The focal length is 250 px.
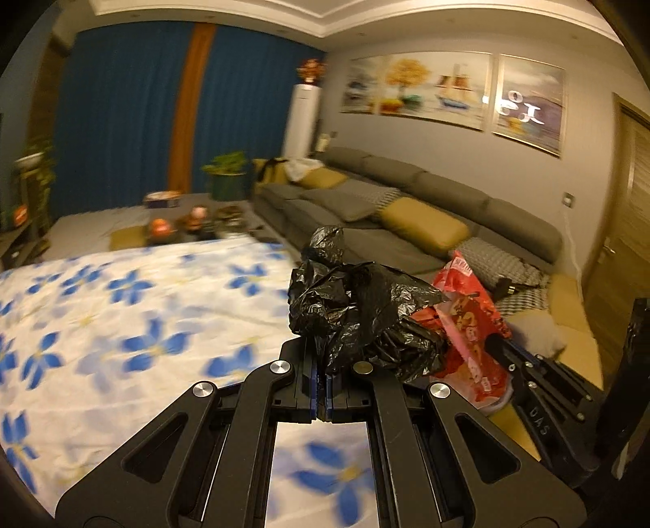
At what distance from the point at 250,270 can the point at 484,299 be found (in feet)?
1.302

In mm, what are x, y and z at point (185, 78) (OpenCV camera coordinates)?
(-1576, -2064, 1946)

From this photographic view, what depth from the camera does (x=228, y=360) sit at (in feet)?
0.875

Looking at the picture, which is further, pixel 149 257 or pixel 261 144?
pixel 261 144

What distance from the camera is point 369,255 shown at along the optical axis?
1.336 metres

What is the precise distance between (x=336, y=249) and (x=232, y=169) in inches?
51.35

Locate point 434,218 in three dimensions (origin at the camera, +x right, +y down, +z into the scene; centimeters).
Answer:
(75.2, -27.0, 153.2)

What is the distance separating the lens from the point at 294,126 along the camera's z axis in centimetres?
284.3

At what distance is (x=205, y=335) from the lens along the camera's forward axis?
0.291 metres

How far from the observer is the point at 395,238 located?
164.6 centimetres

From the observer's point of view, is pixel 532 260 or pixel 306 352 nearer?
pixel 306 352

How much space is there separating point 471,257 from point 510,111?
3.990ft

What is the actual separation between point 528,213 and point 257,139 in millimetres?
3035

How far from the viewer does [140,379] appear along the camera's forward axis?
0.649 feet

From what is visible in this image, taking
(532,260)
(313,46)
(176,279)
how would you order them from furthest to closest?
1. (313,46)
2. (532,260)
3. (176,279)

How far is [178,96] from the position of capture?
2019mm

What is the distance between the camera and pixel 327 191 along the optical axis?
200.8 cm
